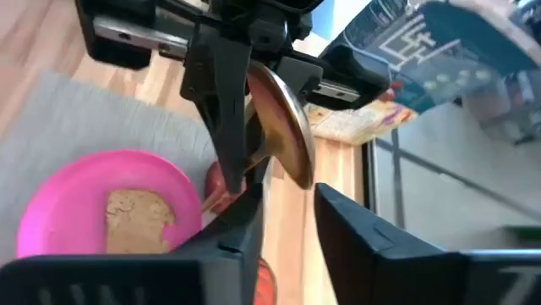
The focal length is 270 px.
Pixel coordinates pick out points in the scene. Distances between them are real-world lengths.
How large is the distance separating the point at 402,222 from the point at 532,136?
2281 mm

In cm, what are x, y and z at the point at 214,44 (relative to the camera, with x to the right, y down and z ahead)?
(-2.7, -5.4, 13.7)

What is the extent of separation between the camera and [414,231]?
1.75 meters

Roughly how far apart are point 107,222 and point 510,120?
11.562ft

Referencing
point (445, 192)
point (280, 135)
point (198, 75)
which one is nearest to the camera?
point (280, 135)

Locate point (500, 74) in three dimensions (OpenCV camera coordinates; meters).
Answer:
(0.307, -0.104, 0.359)

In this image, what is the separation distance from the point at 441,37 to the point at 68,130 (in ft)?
1.58

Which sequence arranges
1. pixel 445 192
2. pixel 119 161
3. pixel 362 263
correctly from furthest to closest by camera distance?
pixel 445 192 → pixel 119 161 → pixel 362 263

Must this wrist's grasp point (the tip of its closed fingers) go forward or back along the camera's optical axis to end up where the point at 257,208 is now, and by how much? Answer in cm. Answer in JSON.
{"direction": "back", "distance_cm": 2.8}

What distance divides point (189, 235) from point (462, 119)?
9.722 feet

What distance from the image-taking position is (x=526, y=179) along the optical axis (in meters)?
2.69

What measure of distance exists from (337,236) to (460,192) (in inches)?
99.61

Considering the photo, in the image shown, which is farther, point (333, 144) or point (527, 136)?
point (527, 136)

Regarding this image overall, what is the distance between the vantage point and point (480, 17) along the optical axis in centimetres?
28.6

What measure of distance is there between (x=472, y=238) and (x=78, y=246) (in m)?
2.46

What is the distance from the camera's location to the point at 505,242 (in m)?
2.14

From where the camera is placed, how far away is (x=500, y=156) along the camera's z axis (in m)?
2.63

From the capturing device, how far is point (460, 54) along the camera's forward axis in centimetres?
33.9

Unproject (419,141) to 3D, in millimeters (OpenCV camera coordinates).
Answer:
(1182, -85, 2129)

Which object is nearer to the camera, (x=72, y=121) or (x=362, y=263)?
(x=362, y=263)

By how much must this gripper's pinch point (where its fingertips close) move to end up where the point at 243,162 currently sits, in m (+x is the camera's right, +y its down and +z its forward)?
(-0.024, -0.014, 0.031)

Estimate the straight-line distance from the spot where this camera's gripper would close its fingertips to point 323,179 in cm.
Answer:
42.7

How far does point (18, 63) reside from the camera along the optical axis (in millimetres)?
361

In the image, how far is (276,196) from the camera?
46.7cm

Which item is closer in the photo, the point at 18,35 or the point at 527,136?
the point at 18,35

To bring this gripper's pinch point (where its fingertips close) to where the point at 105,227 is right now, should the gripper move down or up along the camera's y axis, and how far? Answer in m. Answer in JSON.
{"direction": "down", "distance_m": 0.074}

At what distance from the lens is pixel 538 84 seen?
2.52 m
